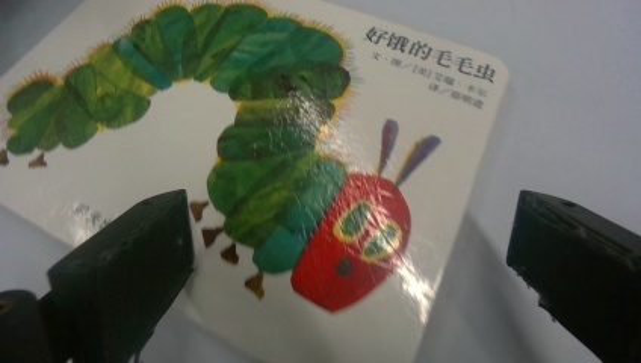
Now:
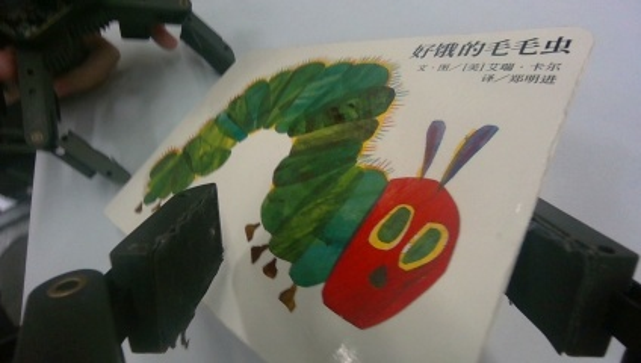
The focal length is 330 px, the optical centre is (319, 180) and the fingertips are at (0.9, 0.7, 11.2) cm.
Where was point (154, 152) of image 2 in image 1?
[10, 71]
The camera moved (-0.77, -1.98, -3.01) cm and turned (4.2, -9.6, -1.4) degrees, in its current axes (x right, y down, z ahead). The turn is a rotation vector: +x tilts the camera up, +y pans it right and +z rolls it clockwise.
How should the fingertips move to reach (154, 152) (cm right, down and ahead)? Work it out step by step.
In image 1: (10, 71)
Lens distortion: small
Corrected for the turn = (10, 71) rotated by (-4.2, 9.6, 1.4) degrees = (107, 103)
Parallax in y = 103 - 152 = -49 px
Pixels from centre = 103 - 180 = -77 px
Depth = (focal length · move down - pixels from centre · move ahead) / parallax = (330 · (-1.98) - (-77) · (-3.01)) / (-49) = (-653.4 - 231.77) / (-49) = -885.17 / (-49) = 18.1 cm
Right of the camera = (x - centre x) · depth / focal length = (154 - 319) · 18.1 / 330 = -9.1 cm
Down from the camera = (y - centre y) · depth / focal length = (152 - 180) · 18.1 / 330 = -1.5 cm
From the fingertips = (right, down, depth) - fingertips = (-9.1, -1.5, 18.1) - (0.9, 0.7, 11.2) = (-10.0, -2.2, 6.9) cm
If I closed now, would that point be between the fingertips? no
